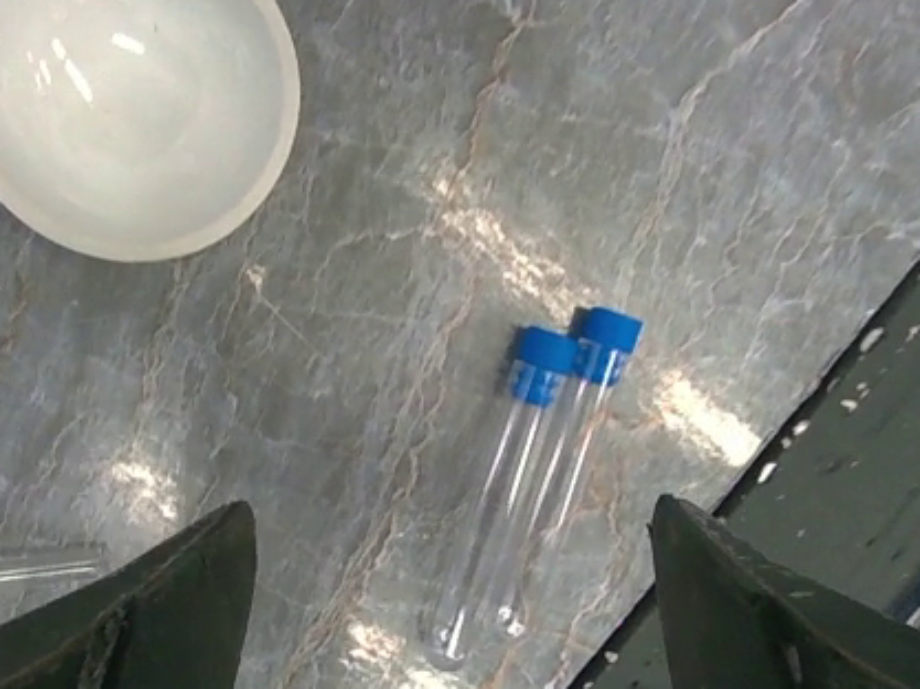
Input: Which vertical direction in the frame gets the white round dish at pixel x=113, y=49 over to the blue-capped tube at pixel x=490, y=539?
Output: Down.
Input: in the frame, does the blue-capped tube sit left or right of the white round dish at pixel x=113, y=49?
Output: Right.
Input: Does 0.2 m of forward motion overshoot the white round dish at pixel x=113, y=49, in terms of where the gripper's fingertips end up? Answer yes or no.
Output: Yes.
